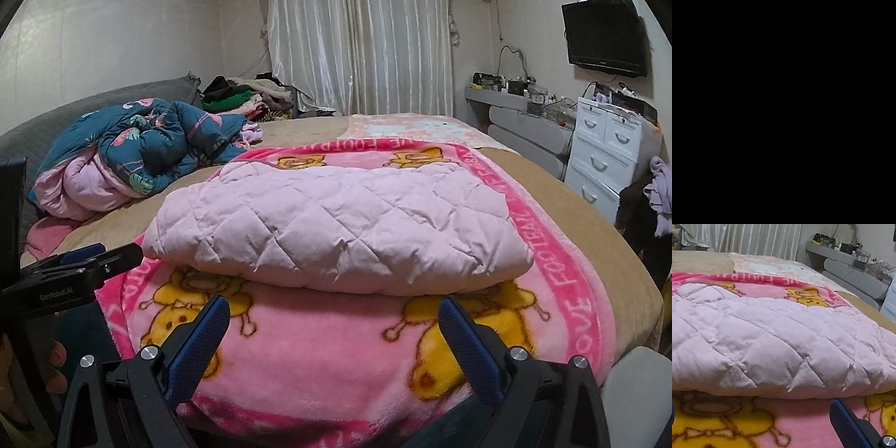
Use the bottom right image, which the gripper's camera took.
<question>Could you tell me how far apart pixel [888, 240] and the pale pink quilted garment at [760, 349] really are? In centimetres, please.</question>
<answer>245.5 cm</answer>
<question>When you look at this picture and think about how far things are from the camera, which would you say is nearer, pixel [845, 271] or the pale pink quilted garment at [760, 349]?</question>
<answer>the pale pink quilted garment at [760, 349]</answer>
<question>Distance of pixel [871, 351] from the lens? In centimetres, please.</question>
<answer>38.4 cm</answer>
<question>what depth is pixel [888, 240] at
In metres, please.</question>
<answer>1.899 m</answer>
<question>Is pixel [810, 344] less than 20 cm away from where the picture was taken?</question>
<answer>nope</answer>
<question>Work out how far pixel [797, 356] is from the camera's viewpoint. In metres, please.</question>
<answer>0.285 m</answer>
